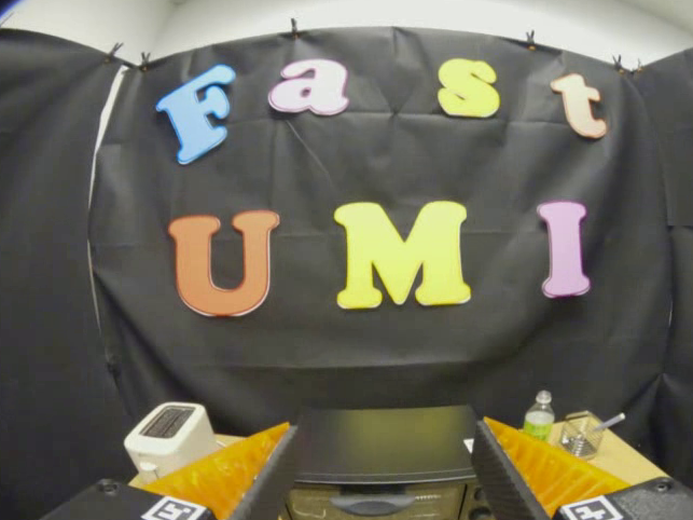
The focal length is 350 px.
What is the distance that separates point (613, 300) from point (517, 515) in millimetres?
1016

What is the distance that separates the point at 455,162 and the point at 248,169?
0.536 metres

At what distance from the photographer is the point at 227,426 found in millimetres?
850

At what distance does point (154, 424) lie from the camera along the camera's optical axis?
544 mm

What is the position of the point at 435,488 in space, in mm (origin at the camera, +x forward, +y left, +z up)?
(343, -105, -325)

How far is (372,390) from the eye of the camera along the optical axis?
829 mm

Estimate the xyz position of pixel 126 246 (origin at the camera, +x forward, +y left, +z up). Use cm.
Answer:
(88.5, 64.1, 6.5)

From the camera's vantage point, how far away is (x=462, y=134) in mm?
848

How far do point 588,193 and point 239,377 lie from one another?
111.6cm

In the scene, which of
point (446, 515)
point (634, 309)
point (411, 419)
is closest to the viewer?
point (446, 515)

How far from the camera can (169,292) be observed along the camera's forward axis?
0.888m

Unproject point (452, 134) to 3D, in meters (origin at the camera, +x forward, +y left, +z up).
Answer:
(0.851, -0.265, 0.389)

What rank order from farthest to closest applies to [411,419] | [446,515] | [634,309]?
1. [634,309]
2. [411,419]
3. [446,515]

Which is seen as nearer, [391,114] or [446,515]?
[446,515]

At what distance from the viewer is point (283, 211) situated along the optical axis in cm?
87.8

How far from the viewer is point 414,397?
0.820 meters

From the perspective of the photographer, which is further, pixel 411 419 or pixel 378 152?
pixel 378 152

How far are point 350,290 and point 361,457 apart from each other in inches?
19.59

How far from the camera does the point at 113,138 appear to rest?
901mm

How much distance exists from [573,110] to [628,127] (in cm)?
23.8

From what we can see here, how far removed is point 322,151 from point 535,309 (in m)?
0.716

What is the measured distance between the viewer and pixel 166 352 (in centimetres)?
86.9

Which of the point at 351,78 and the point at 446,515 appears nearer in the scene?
the point at 446,515
